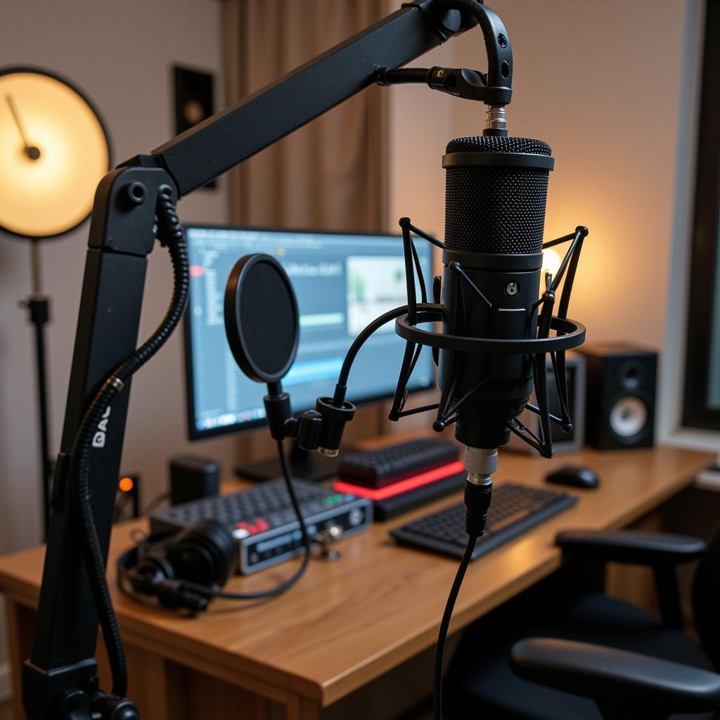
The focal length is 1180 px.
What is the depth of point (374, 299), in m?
2.529
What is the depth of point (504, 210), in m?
1.023
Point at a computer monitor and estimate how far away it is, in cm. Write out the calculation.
Position in the image: (325, 323)
Opposite edges: (187, 361), (431, 273)
Size in the image = √((431 − 187)² + (361 − 273)²) = 259 px
Physical size ≈ 52.0 cm
Depth = focal length × physical size ÷ size in the image = 1180 × 52.0 ÷ 259 = 236.9 cm
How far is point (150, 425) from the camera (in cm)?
330.8
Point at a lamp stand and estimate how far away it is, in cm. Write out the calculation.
Position in the image: (39, 321)
Opposite edges: (35, 239), (46, 537)
Size in the image = √((46 − 35)² + (537 − 239)²) = 298 px
Physical size ≈ 66.7 cm
Depth = focal length × physical size ÷ size in the image = 1180 × 66.7 ÷ 298 = 264.1 cm
